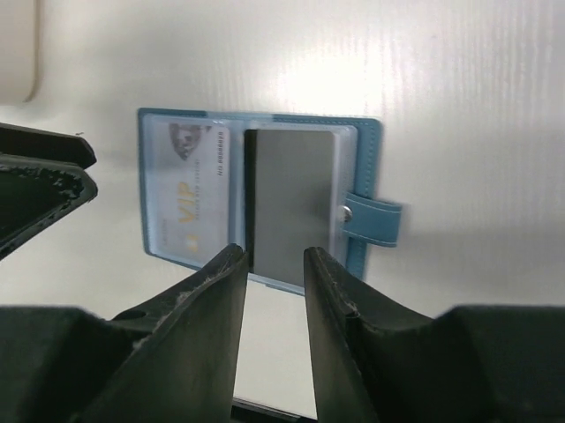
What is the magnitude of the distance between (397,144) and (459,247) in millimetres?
59

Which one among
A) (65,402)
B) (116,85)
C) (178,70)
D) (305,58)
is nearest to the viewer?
(65,402)

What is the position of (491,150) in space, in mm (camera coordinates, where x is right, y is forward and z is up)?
(95, 155, 26)

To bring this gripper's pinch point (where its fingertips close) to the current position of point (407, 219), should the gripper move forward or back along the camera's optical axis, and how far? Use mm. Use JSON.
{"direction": "forward", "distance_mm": 26}

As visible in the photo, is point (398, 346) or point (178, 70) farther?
point (178, 70)

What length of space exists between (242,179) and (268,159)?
2.2cm

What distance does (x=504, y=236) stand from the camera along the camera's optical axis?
0.160 metres

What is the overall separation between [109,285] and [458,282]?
254 mm

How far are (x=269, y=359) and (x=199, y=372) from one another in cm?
18.3

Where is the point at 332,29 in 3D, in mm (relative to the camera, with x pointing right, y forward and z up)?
(26, 172, 89)

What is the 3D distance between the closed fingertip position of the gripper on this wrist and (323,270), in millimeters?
45

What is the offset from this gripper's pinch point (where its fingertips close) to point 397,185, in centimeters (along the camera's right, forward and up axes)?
(6.2, 2.5, 3.0)

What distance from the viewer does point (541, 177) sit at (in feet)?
0.490

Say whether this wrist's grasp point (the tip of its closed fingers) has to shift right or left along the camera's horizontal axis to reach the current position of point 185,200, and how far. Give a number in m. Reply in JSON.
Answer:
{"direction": "left", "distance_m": 0.056}

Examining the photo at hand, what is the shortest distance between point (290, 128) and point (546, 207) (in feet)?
0.403

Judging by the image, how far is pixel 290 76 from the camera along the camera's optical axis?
18.5cm

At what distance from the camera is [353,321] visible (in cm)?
6.7

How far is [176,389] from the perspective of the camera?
0.057m

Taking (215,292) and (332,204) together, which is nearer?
(215,292)

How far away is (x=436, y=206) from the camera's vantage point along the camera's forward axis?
0.169 meters

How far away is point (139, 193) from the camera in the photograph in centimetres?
24.6

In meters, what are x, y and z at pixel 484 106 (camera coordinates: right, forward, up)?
(0.091, 0.152, 0.046)

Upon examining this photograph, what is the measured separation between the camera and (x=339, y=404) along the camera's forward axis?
70 mm

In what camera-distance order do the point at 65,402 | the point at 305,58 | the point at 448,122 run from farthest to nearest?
the point at 305,58 → the point at 448,122 → the point at 65,402

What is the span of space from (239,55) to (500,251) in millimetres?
169

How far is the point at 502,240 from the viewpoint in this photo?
0.526ft
